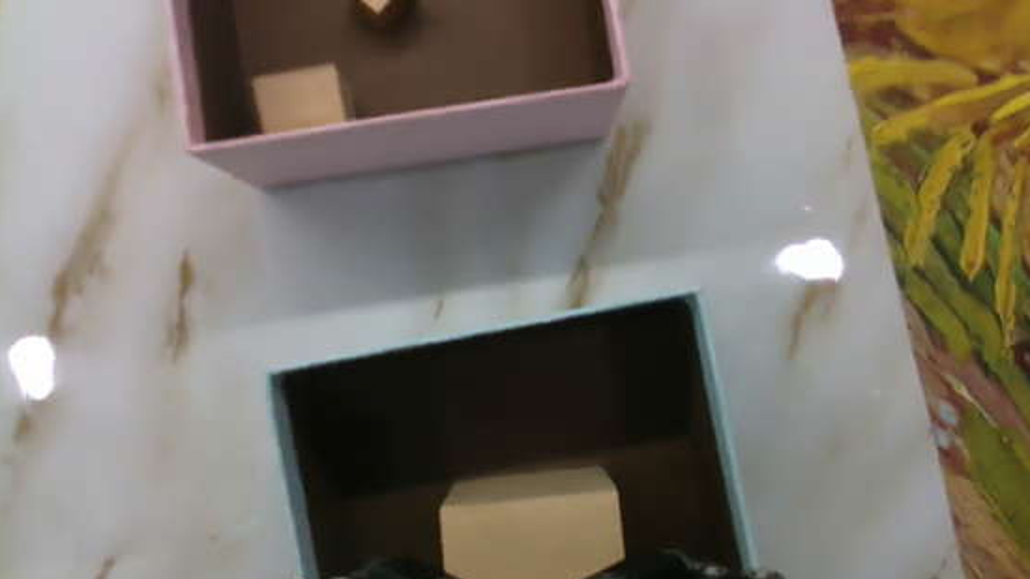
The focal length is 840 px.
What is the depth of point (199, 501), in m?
0.340
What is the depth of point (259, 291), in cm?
34.1
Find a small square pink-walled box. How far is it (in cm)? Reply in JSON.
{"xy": [549, 118], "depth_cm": 30.2}
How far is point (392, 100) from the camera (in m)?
0.341
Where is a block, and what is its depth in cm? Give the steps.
Pixel: (529, 523)
Endpoints: (443, 543), (620, 527)
Apparent span = sqrt((620 - 443)^2 + (543 - 527)^2) = 178 px
Physical span: about 5.9 cm
Distance from the camera = focal length * physical span / apparent span = 840 * 5.9 / 178 = 27.8 cm
